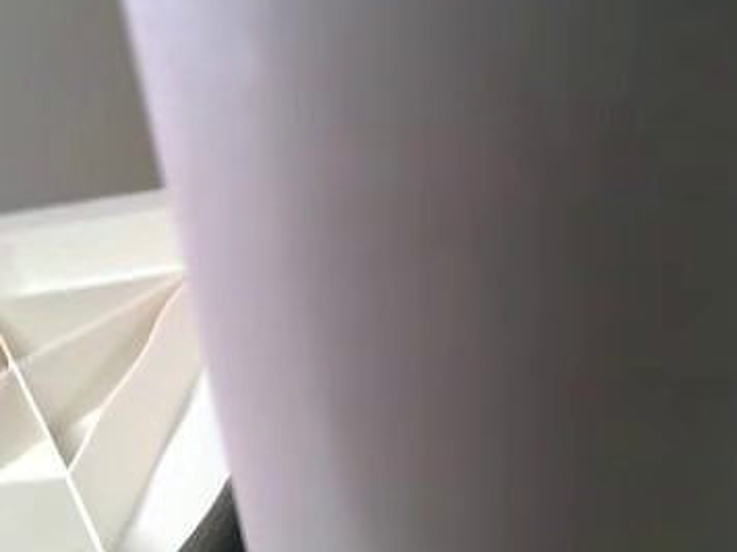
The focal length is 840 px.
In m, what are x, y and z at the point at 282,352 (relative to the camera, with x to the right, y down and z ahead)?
(-0.005, 0.005, 0.053)

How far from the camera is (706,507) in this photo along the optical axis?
0.162 feet

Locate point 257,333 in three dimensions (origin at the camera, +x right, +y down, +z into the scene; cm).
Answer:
(-0.7, 0.4, 5.5)

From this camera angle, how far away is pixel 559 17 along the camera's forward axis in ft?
0.136

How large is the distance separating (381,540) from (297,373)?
0.041 feet

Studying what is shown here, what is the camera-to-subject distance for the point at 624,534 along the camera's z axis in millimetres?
51

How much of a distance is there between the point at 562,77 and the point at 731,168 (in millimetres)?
10

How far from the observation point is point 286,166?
4.8cm

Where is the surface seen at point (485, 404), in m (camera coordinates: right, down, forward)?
(0.007, 0.008, 0.049)

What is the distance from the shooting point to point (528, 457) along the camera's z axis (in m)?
0.050

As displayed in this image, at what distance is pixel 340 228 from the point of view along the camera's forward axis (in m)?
0.048

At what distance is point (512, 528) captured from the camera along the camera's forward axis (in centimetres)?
5.2

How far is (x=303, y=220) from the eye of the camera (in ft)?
0.161

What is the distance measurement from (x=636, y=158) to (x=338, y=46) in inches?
0.65

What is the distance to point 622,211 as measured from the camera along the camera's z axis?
0.044 m
